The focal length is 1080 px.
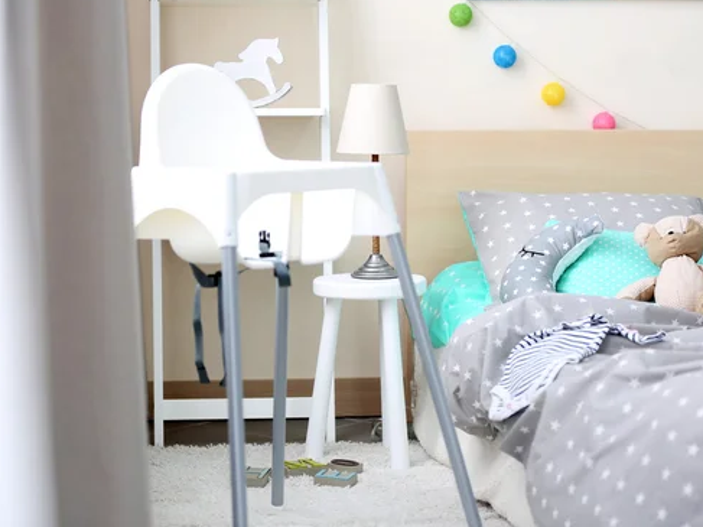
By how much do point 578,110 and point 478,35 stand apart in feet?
1.23

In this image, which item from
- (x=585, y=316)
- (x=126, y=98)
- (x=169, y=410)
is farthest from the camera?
(x=169, y=410)

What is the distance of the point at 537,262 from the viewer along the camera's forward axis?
2.53 meters

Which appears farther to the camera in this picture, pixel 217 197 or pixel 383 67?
pixel 383 67

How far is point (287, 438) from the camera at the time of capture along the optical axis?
2.99 meters

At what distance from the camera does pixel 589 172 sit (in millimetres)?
3110

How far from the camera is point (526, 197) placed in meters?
2.92

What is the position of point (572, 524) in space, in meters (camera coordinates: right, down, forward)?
(0.33, 0.39, 1.61)

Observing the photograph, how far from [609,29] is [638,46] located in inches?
4.1

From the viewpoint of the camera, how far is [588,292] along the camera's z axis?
8.30 feet

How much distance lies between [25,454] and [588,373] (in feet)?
4.71

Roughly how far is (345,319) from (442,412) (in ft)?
5.32

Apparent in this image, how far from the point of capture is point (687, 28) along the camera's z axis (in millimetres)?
3229

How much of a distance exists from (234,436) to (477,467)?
105 centimetres

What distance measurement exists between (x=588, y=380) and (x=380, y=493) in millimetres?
771

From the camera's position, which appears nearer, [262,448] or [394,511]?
[394,511]

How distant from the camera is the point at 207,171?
4.93ft

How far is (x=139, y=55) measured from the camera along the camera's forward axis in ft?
10.4

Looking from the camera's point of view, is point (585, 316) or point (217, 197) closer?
point (217, 197)

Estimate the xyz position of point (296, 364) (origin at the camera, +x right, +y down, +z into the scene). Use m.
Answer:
(-0.17, 0.31, 3.28)

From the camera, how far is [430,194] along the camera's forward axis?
3.11 metres

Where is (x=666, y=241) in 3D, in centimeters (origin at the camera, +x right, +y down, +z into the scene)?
(72, -5, 245)

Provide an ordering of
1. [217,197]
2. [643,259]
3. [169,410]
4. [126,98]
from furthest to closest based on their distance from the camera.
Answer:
[169,410]
[643,259]
[217,197]
[126,98]
